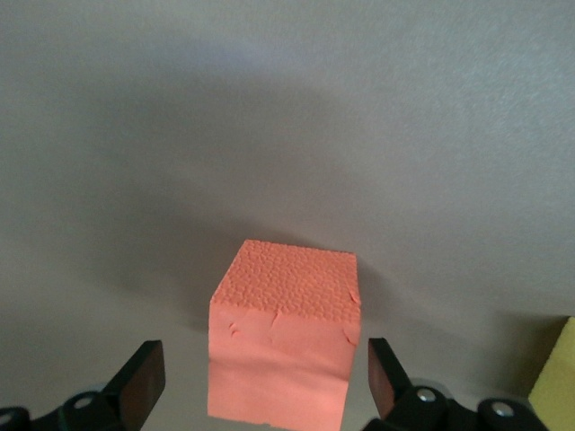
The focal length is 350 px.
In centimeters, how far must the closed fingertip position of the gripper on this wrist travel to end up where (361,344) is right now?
6.4

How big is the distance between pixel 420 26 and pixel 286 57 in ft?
0.19

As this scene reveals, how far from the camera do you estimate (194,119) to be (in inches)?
6.61

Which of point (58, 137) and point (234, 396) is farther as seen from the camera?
point (58, 137)

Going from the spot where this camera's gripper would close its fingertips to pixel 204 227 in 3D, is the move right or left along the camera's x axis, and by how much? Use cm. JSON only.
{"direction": "left", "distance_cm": 3.5}

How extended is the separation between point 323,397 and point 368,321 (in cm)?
6.8

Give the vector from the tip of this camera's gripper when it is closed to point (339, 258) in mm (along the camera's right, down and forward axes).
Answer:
(35, -39, 11)

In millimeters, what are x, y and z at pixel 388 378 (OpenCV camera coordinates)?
(33, 55, 117)

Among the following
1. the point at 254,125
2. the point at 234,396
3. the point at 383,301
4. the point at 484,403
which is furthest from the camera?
the point at 383,301

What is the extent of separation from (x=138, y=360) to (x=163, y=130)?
106 millimetres

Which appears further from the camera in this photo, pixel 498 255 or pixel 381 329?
pixel 381 329

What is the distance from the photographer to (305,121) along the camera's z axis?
16.1 cm

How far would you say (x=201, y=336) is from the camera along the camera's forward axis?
21.3cm

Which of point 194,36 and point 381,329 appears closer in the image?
point 194,36

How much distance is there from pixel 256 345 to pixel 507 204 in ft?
0.43

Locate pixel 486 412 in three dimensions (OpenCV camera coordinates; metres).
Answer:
(0.054, 0.054, 0.095)

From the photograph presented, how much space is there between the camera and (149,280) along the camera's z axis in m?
0.20

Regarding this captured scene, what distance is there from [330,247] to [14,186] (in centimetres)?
18.0

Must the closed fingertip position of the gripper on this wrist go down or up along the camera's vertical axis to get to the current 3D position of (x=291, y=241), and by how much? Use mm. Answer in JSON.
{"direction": "up", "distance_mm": 47}

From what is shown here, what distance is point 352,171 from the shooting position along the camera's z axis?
0.17 m

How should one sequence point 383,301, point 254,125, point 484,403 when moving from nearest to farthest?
1. point 484,403
2. point 254,125
3. point 383,301

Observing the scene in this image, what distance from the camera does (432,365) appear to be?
0.646 feet

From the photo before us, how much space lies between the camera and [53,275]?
21.4 cm

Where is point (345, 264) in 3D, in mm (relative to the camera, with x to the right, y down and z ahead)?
(27, 23, 169)

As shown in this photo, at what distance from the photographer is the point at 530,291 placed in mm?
174

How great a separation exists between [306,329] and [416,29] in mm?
128

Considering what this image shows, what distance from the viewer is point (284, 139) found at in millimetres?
165
